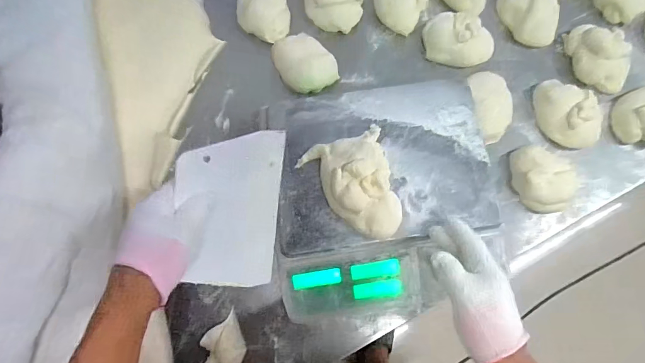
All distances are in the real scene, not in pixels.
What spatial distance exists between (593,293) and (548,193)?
763mm

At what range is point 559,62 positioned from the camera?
0.702 m

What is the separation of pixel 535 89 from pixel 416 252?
0.388 m

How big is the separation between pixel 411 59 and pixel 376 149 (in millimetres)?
267

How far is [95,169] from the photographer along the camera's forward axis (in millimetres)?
568

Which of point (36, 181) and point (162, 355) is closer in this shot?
point (36, 181)

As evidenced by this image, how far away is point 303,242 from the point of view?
1.729ft

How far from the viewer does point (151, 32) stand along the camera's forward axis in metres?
0.682

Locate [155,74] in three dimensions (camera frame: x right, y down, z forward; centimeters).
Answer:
(-28.9, -18.5, 67.5)

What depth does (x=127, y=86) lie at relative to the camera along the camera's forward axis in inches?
25.20

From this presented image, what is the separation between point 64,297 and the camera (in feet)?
1.687

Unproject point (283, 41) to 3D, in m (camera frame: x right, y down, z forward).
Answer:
(-0.069, -0.248, 0.686)

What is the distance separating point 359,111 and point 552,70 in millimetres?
397

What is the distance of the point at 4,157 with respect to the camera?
0.493m

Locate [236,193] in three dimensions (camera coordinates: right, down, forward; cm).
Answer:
(-9.5, 1.4, 42.8)

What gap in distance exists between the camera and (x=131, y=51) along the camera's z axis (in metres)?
0.656

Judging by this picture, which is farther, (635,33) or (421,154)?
(635,33)

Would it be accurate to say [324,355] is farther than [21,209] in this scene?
Yes

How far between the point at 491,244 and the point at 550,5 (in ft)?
1.542

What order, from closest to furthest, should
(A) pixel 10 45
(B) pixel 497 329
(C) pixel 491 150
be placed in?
(B) pixel 497 329 < (A) pixel 10 45 < (C) pixel 491 150

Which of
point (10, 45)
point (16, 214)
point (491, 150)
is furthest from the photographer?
point (491, 150)

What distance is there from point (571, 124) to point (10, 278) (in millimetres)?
835

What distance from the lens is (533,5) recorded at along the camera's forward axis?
685mm
